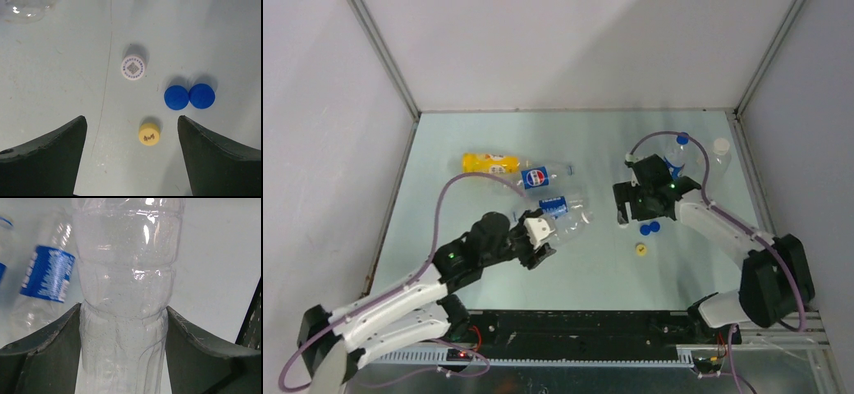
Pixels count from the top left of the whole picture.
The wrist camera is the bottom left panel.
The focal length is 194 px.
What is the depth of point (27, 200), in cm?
37.4
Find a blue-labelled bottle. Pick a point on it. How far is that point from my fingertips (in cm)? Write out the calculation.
Where the fingertips would meet: at (124, 309), depth ~ 14.9 cm
Blue-labelled bottle: at (48, 272), depth ~ 27.5 cm
Ahead = object depth - fingertip depth = 27.5 - 14.9 = 12.6 cm
Right of the fingertips ~ -11.0 cm
Down from the fingertips ~ -3.8 cm
Total distance = sqrt(ahead**2 + right**2 + down**2) = sqrt(12.6**2 + (-11.0)**2 + (-3.8)**2) = 17.2 cm
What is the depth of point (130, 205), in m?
0.103
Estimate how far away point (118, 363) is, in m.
0.121
